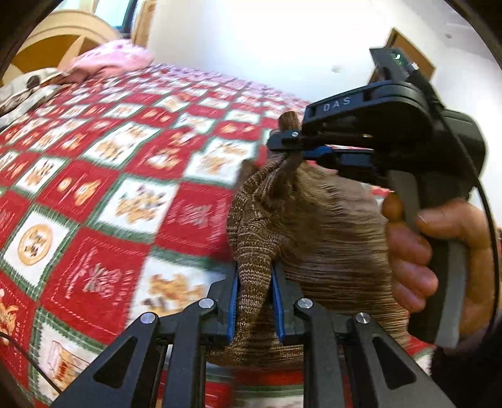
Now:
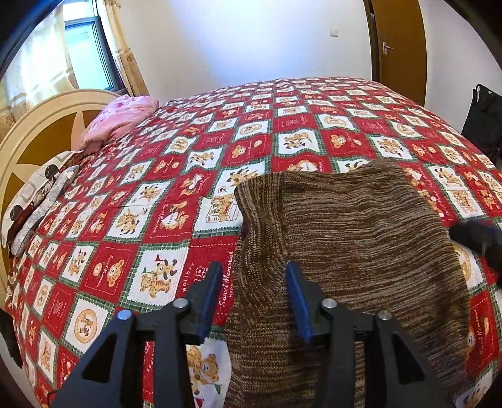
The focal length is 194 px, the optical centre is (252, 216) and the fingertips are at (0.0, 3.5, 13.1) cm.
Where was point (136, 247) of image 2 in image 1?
[117, 174]
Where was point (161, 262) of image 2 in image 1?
[145, 192]
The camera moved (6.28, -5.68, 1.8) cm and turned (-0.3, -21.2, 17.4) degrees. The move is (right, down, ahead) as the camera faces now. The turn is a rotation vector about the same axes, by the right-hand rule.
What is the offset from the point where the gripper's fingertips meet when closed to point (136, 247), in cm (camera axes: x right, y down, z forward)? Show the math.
Same point in image 1: (117, 174)
Lens distortion: too large to triangulate
Depth by eye ≈ 23.3 cm
Right of the camera ≈ -16.2 cm
Down from the camera ≈ 4.4 cm
Offset = (right, down, depth) - fingertips = (-16.2, 4.4, 23.3) - (0.0, 3.5, 13.1) = (-16.2, 0.9, 10.2) cm
Would closing now pinch that exact spot? no
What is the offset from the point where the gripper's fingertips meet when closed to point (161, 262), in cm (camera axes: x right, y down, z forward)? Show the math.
Same point in image 1: (145, 192)
Lens distortion: large, but it mostly cancels out here
Without the rotation = (145, 192) rotated by (0.3, 21.2, -17.4) degrees = (223, 213)
Shift in x = 223 - 161 = 62 px
Pixels from centre = 223 - 252 = -29 px
Depth = (focal length * move right - pixels from centre * move ahead) / shift = (194 * 6.28 - (-29) * 1.8) / 62 = (1218.32 - (-52.2)) / 62 = 1270.52 / 62 = 20.5 cm
Right of the camera ≈ -10.8 cm
Down from the camera ≈ 5.5 cm
Offset = (right, down, depth) - fingertips = (-10.8, 5.5, 20.5) - (0.0, 3.5, 13.1) = (-10.8, 2.0, 7.4) cm
Would closing now pinch that exact spot? no
